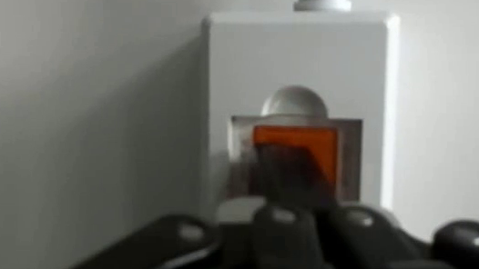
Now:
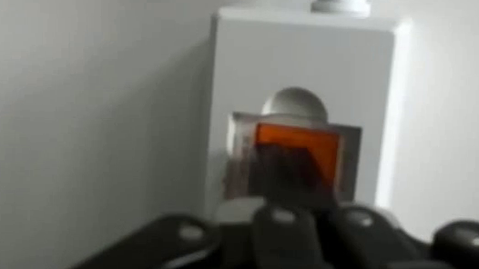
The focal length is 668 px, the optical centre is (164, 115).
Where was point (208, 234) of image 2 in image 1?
on the gripper
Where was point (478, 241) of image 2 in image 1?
on the gripper
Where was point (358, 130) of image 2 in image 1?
moved
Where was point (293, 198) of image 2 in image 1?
on the gripper
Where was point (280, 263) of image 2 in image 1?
on the gripper
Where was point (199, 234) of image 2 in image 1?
on the gripper
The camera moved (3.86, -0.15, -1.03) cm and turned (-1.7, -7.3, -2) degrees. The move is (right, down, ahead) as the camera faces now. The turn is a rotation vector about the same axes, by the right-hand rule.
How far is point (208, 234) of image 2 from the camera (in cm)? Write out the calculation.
Same point in image 1: it moves with the camera, so can't triangulate
Depth by eye ≈ 12.0 cm
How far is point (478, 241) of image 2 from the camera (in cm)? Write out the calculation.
Same point in image 1: it moves with the camera, so can't triangulate
Depth by eye ≈ 11.8 cm
